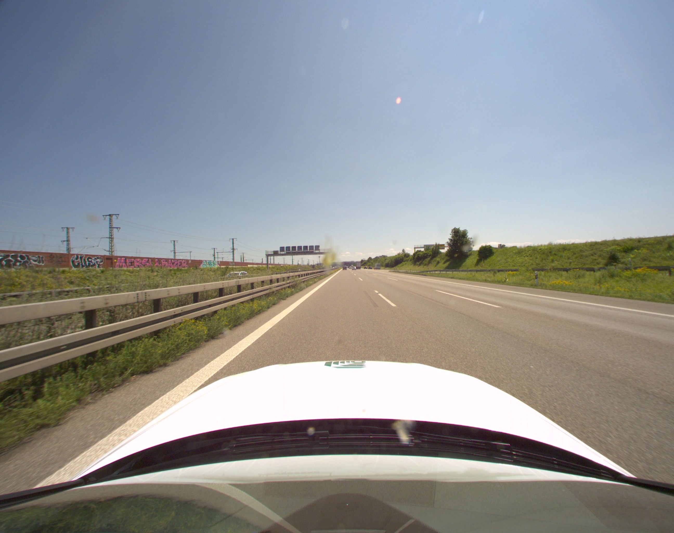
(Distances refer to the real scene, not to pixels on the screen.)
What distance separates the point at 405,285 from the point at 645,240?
1202 inches

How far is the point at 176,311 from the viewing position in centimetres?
509

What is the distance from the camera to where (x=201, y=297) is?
6805mm

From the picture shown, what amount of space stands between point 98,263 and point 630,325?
54.8 m

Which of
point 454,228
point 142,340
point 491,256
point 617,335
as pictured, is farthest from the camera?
point 454,228

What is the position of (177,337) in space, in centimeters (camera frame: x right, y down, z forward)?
(-290, 127, 447)

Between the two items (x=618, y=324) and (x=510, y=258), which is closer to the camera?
(x=618, y=324)

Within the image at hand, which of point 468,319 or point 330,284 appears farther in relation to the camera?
point 330,284

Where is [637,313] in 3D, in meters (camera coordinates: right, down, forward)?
(8.95, 1.46, 7.63)

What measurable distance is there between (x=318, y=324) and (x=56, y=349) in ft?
15.1

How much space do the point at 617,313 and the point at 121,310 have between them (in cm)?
1328

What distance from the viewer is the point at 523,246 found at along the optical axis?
46122mm

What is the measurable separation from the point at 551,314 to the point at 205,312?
9736 mm

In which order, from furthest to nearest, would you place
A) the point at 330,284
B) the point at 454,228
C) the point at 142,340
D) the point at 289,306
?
the point at 454,228, the point at 330,284, the point at 289,306, the point at 142,340

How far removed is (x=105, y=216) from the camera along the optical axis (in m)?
50.9

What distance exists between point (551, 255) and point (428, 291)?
34.8 metres

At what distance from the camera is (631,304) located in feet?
30.4

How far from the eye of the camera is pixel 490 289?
15.6 meters

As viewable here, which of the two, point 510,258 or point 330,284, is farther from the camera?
point 510,258

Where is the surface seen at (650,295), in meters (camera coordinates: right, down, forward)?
(13.09, 1.28, 10.68)

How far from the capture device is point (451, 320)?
684 cm

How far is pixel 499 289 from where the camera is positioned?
606 inches

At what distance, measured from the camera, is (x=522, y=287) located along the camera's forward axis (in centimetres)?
1681
